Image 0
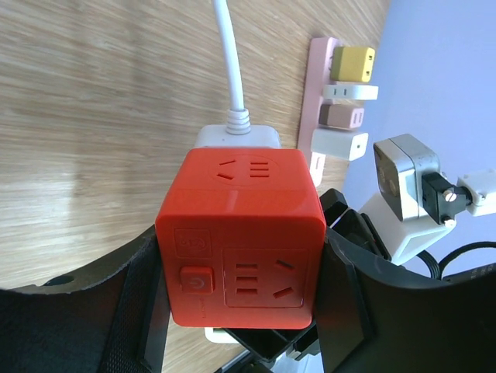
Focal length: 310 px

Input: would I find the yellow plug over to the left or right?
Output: right
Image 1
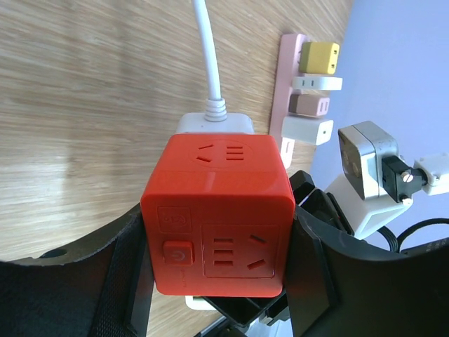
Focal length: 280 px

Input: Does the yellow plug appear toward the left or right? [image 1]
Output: right
